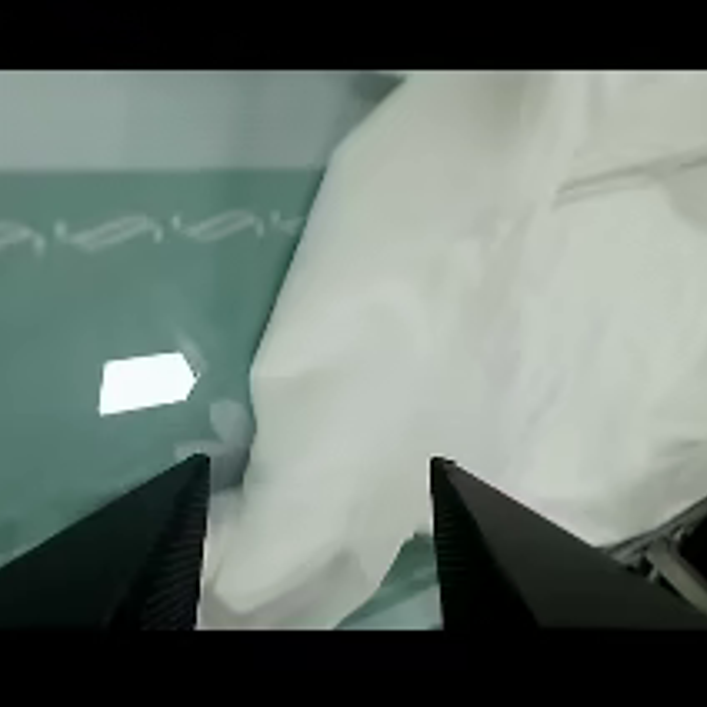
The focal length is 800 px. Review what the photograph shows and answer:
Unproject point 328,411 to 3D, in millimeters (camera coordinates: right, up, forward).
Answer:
(-10, -24, 325)

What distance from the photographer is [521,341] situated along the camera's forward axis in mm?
398

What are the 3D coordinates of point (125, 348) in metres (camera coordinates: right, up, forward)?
(-0.071, 0.002, 0.246)

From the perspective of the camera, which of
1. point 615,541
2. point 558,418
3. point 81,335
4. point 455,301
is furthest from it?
point 615,541

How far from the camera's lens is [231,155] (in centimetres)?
24.0

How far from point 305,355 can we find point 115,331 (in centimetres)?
8.0

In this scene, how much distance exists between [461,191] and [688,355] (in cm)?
29.6

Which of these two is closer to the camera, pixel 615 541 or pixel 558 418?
pixel 558 418

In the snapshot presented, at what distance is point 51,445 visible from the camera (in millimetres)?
246

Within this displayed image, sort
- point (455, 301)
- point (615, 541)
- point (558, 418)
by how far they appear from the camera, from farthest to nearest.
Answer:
1. point (615, 541)
2. point (558, 418)
3. point (455, 301)

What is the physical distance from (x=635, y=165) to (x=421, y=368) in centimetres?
14.8

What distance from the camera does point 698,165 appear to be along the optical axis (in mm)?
429

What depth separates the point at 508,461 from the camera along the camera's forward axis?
0.45 metres

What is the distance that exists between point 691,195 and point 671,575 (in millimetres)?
344

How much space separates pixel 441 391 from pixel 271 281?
126 millimetres

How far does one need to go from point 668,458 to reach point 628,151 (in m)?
0.30

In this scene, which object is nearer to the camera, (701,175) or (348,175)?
(348,175)

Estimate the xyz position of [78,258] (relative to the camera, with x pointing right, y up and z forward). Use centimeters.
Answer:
(-7.7, 2.7, 22.3)

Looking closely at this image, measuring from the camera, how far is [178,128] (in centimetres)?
22.5

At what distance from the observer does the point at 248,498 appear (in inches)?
12.43

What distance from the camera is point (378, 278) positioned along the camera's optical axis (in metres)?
0.31

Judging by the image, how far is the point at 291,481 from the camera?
0.33 m

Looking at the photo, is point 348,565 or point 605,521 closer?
point 348,565
